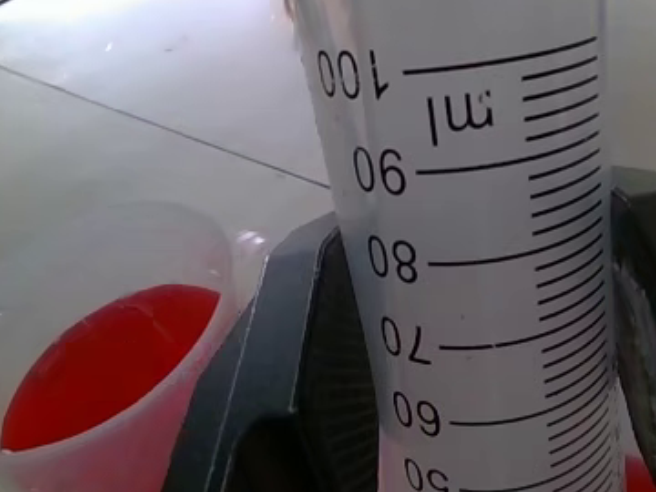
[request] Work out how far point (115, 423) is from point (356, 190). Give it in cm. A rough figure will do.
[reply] Roughly 10 cm.
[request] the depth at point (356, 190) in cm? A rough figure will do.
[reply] Roughly 8 cm.
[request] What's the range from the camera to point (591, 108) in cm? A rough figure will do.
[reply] Roughly 7 cm.
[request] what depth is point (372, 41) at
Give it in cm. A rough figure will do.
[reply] Roughly 7 cm.
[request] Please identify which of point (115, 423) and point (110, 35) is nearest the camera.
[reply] Point (115, 423).
